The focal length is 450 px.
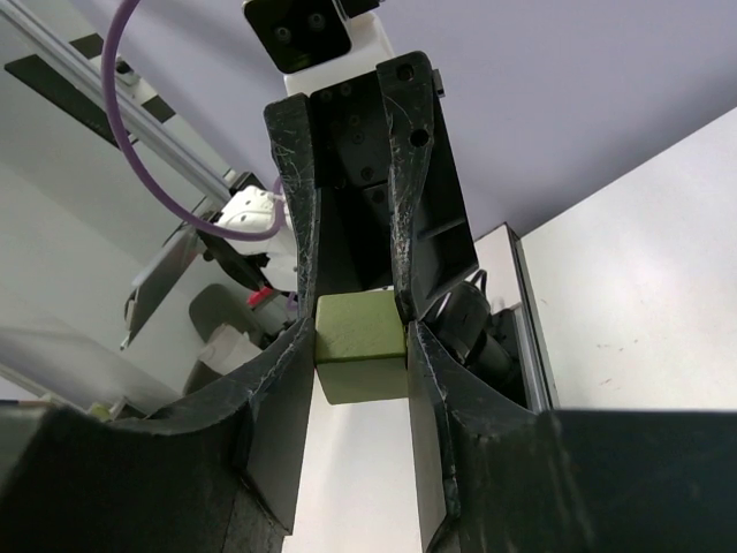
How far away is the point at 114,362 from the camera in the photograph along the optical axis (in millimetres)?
2315

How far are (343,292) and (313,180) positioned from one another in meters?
0.051

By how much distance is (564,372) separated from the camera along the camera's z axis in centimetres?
47.2

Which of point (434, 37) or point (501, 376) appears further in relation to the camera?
point (434, 37)

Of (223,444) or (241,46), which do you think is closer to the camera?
(223,444)

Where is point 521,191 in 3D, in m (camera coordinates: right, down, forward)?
(0.222, -0.127, 0.702)

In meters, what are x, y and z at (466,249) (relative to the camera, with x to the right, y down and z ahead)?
(0.041, -0.011, 0.210)

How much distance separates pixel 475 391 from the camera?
87 mm

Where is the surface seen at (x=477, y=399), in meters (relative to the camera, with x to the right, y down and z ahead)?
(0.018, 0.023, 0.083)

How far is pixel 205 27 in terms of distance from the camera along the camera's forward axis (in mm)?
677

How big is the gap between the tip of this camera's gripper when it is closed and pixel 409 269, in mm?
27

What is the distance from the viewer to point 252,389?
0.288ft

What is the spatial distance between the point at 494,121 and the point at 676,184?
246 millimetres

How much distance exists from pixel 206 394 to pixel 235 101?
757 mm

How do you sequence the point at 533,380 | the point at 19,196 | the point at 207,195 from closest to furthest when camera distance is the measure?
the point at 533,380 → the point at 207,195 → the point at 19,196

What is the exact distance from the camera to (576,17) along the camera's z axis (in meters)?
0.554

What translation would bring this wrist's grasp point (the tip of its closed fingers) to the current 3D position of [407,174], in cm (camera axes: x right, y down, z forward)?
(1.7, -5.9, 3.3)

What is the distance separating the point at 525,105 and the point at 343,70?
471 mm

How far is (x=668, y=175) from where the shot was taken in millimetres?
553

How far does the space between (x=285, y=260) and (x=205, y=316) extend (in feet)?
7.451

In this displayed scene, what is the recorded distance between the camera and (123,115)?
0.704 meters

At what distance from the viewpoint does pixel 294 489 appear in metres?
0.109

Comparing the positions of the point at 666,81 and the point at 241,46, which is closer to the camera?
the point at 666,81

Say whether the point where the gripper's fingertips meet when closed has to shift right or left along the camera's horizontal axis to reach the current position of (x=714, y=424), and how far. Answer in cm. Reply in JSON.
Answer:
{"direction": "right", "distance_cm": 3.1}

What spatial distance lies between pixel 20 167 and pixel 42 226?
0.300 metres

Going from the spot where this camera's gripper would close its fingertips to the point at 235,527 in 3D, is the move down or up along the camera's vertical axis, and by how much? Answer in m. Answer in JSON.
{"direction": "down", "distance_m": 0.022}

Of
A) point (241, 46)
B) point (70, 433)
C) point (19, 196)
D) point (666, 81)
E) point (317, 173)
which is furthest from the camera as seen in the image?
point (19, 196)
